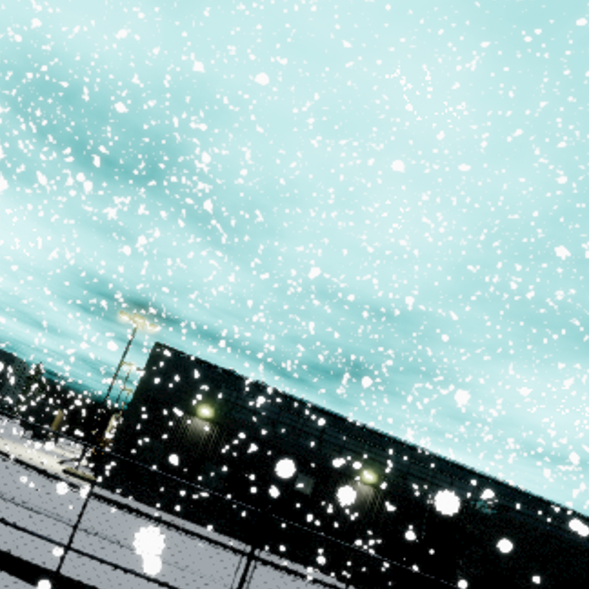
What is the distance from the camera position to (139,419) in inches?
1124

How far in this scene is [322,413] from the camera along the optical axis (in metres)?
31.4

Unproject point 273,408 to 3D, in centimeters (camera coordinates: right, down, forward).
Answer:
(-130, 630, 3091)

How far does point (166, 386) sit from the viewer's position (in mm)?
29420

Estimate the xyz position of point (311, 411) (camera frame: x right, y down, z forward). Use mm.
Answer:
(737, 6534, 31313)

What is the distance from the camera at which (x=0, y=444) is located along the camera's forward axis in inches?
1176

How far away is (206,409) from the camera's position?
29.5m

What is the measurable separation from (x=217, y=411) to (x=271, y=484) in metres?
4.73

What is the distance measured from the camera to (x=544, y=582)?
448 inches

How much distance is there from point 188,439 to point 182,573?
17.1 meters

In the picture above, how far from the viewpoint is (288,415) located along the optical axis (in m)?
31.0

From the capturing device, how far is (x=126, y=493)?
2740 centimetres

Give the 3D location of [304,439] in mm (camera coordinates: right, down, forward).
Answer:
(359, 7950, 30934)

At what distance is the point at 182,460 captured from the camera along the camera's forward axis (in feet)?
93.9
